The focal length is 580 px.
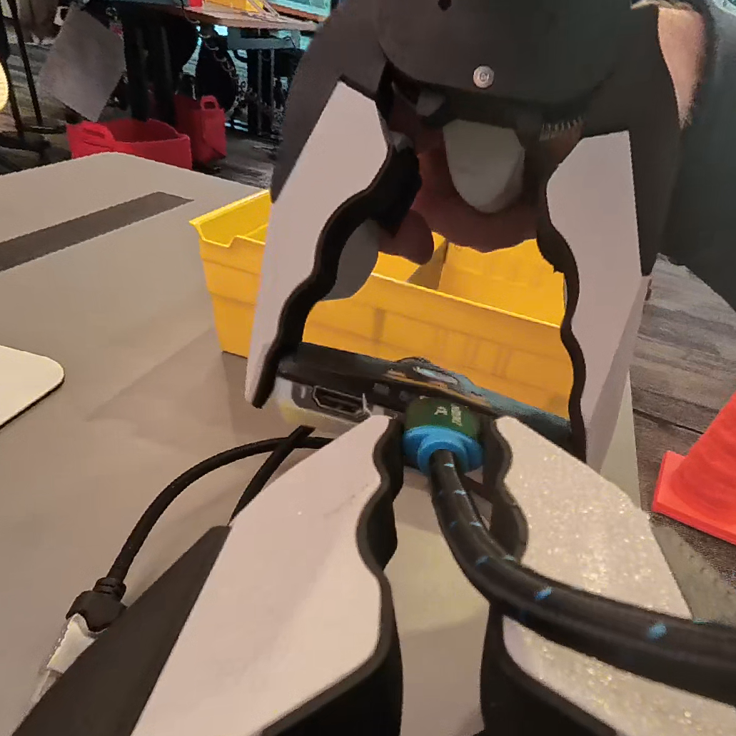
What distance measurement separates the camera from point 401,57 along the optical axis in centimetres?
18.4

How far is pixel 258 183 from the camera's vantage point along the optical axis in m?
3.546

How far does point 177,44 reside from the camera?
347.7 centimetres

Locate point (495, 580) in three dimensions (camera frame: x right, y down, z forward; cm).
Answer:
(1.7, 2.8, 7.0)

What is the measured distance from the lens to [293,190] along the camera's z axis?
0.196 meters

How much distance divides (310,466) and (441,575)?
23.3cm

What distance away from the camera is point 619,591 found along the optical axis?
7.2 centimetres

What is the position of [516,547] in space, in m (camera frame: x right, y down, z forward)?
(0.024, 0.029, 0.086)

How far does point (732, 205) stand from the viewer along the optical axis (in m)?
0.261

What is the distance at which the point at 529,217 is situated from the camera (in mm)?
232

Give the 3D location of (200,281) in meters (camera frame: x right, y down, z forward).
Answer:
(-0.156, -0.075, 0.617)

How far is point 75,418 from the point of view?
407 mm

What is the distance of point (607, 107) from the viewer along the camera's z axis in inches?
6.79

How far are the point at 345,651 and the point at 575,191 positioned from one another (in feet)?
0.492

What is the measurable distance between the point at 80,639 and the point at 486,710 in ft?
0.780
